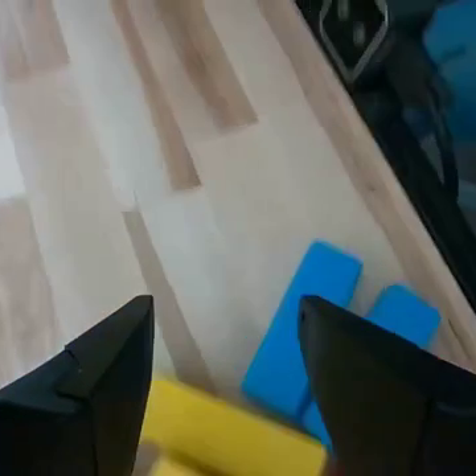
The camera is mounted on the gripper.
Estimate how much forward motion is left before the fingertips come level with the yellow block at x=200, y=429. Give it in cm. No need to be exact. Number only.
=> 4
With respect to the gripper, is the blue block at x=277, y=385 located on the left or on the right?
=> right
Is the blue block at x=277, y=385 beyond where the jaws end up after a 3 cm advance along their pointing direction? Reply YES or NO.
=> YES.
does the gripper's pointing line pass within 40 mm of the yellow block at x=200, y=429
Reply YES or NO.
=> NO.
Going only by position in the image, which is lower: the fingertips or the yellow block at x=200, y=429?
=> The yellow block at x=200, y=429.
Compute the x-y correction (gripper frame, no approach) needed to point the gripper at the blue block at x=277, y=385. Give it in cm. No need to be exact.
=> 3 to the right and 6 down
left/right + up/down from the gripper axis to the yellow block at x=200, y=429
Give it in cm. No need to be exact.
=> 1 to the left and 7 down
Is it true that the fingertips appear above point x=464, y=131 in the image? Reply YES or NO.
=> NO.
